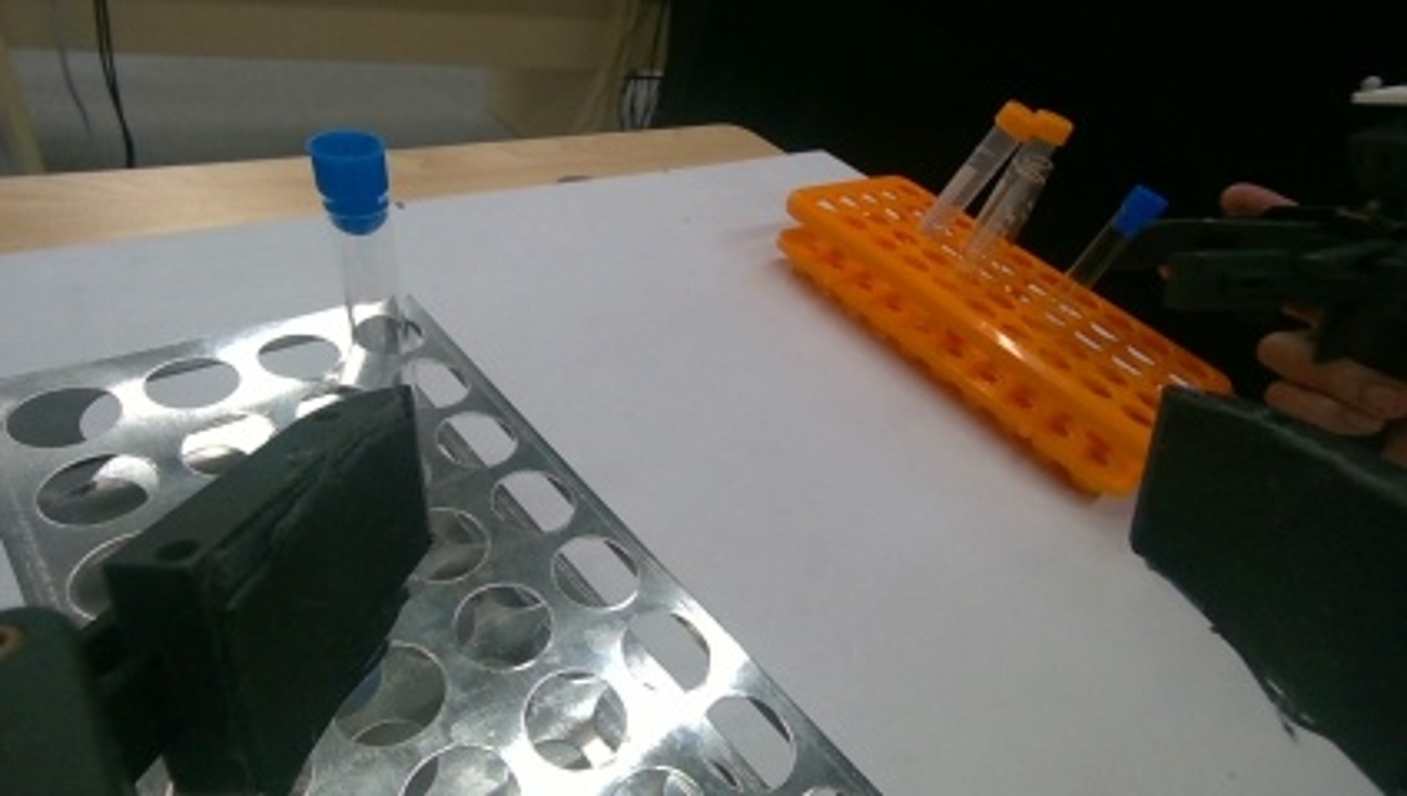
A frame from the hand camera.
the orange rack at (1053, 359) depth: 35.8 centimetres
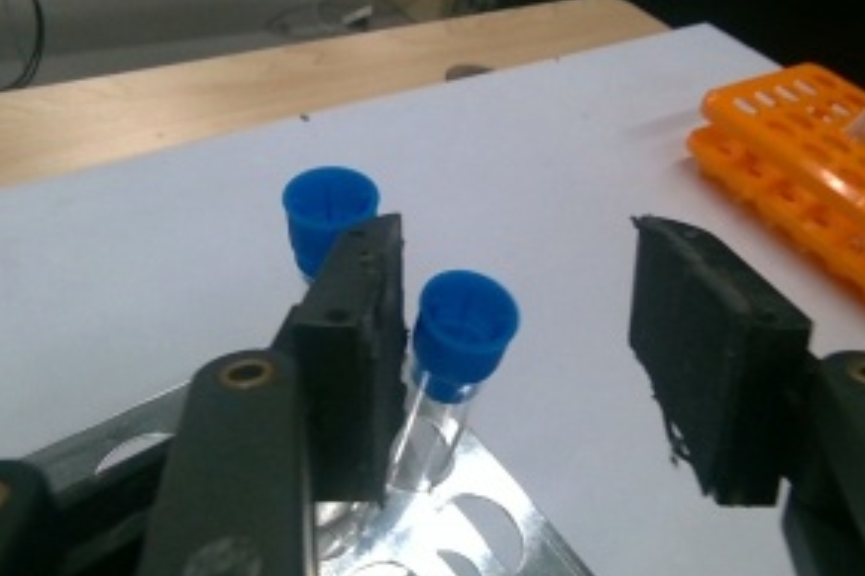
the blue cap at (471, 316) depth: 9.1 centimetres
